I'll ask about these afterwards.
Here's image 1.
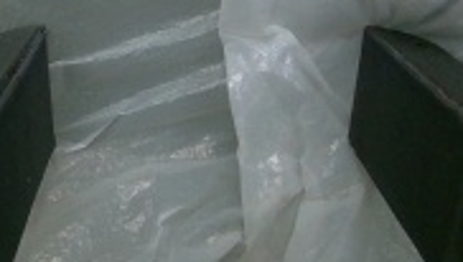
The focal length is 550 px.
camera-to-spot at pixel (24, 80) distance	92mm
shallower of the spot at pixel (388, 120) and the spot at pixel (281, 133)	the spot at pixel (388, 120)
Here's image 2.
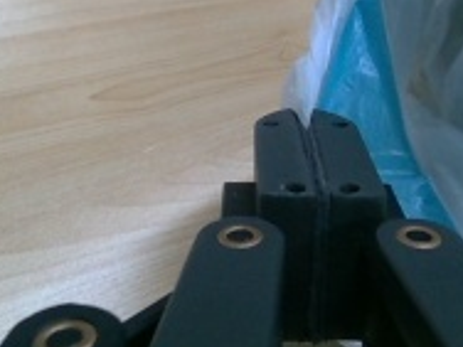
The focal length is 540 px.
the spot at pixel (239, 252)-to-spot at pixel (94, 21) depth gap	218mm
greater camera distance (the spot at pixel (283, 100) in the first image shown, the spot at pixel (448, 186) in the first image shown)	the spot at pixel (283, 100) in the first image shown
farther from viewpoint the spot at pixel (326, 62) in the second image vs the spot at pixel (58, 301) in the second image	the spot at pixel (58, 301) in the second image
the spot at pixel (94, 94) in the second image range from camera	265mm
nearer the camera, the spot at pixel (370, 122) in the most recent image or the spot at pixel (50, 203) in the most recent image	the spot at pixel (370, 122) in the most recent image
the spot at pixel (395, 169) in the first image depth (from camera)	98mm
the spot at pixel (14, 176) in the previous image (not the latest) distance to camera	85mm
